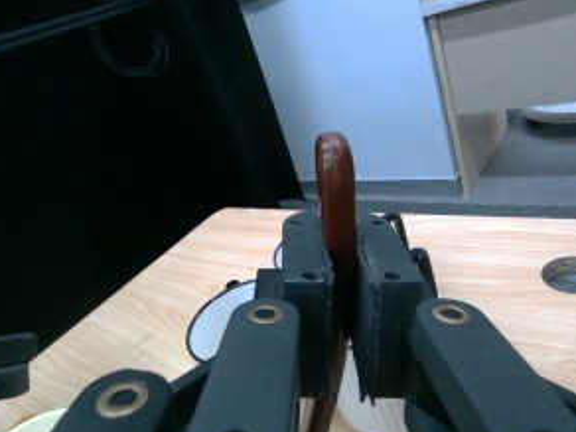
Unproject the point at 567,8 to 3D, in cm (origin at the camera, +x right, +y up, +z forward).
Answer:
(75.2, 55.7, 113.1)

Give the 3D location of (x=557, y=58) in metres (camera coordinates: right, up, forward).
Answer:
(0.776, 0.454, 1.210)

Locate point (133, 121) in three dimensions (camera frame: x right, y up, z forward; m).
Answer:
(-0.545, 0.334, 1.522)

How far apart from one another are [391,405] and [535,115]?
6.152 feet

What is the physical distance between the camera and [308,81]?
173.8 centimetres

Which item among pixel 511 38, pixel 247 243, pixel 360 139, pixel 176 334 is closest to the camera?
pixel 176 334

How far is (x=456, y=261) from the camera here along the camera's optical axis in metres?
0.427

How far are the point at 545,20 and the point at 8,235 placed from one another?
1.644 m

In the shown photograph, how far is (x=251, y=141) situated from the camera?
1743 mm

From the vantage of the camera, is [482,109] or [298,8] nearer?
[482,109]

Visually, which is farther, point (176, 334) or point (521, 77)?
point (521, 77)

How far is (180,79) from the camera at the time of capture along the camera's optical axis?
1.641 metres

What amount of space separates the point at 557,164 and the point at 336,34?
94.4cm

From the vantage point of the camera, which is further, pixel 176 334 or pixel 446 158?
pixel 446 158

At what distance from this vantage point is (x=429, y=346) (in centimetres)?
6.3

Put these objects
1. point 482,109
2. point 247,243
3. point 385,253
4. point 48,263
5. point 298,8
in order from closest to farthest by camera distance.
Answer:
1. point 385,253
2. point 247,243
3. point 48,263
4. point 482,109
5. point 298,8

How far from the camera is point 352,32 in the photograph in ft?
4.986

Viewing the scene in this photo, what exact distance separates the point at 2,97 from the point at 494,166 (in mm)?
1709

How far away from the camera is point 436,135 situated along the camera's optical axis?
155.9cm

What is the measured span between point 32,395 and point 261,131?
4.415 feet

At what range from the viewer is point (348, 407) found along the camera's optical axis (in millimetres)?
290

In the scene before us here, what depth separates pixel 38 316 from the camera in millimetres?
1316

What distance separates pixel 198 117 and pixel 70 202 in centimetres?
58.8
